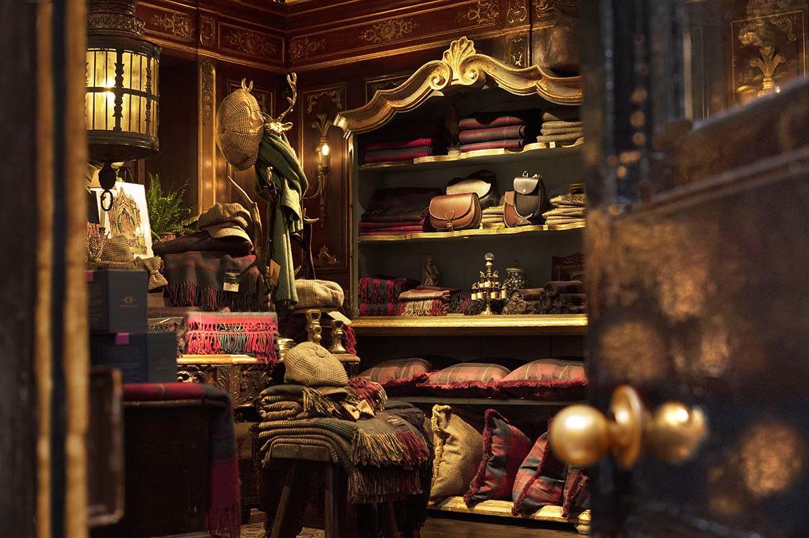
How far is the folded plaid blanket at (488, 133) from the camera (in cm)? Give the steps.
Edge pixels: (458, 137), (524, 131)
Actual size ≈ 35.6 cm
Size in pixels = √((524 − 458)² + (137 − 131)²) = 66 px
Focal length ≈ 1020 px
Depth = focal length × actual size / size in pixels = 1020 × 35.6 / 66 = 550.2 cm
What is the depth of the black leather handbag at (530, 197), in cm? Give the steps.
Edge pixels: (527, 173), (527, 222)
Actual size ≈ 25.9 cm
Size in pixels = 222 − 173 = 49 px
Depth = focal length × actual size / size in pixels = 1020 × 25.9 / 49 = 539.1 cm
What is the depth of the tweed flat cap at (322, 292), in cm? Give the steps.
Edge pixels: (296, 294), (344, 294)
Actual size ≈ 22.3 cm
Size in pixels = 344 − 296 = 48 px
Depth = focal length × actual size / size in pixels = 1020 × 22.3 / 48 = 473.9 cm
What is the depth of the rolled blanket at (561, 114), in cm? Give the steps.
Edge pixels: (541, 113), (580, 113)
Actual size ≈ 20.3 cm
Size in pixels = 580 − 541 = 39 px
Depth = focal length × actual size / size in pixels = 1020 × 20.3 / 39 = 530.9 cm
